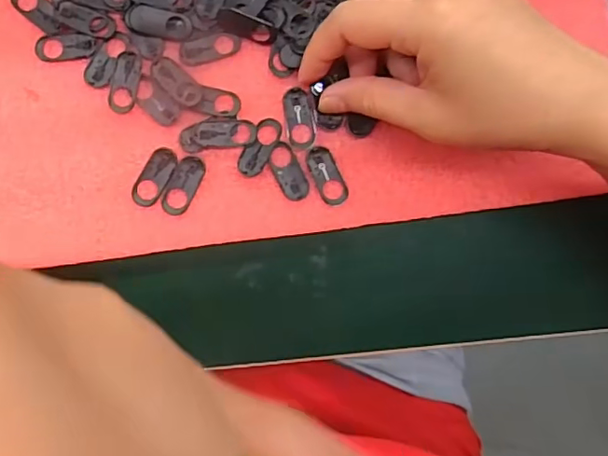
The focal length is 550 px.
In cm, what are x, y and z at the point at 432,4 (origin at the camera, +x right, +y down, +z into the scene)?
(5.1, -9.0, 21.6)

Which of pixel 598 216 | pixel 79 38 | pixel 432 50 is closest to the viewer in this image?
pixel 432 50

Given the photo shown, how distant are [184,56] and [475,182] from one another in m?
0.165

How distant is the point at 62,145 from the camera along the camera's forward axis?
0.267 metres

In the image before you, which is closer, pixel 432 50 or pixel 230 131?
pixel 432 50

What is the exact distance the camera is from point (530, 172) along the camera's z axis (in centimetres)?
29.9

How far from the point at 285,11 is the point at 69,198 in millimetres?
146

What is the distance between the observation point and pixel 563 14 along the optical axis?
11.72 inches

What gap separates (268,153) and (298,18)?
0.072m

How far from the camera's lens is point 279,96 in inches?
10.96

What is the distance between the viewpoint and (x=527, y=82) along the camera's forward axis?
22.2 centimetres

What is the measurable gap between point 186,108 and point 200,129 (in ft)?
0.043

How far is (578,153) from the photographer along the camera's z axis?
23.4 cm

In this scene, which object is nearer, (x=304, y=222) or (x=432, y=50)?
(x=432, y=50)

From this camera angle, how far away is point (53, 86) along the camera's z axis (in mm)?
264

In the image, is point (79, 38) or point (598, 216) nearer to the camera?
point (79, 38)

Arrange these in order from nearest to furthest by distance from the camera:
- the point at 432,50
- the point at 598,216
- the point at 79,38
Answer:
1. the point at 432,50
2. the point at 79,38
3. the point at 598,216

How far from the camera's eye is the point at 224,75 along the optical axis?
0.275m

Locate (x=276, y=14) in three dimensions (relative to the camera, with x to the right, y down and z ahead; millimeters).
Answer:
(-14, -109, 269)

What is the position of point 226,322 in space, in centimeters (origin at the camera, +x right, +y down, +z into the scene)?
(-4.1, 4.7, 28.6)

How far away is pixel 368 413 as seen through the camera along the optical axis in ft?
1.347

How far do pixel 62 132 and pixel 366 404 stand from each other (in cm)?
27.9

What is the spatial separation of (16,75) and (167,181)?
95 mm
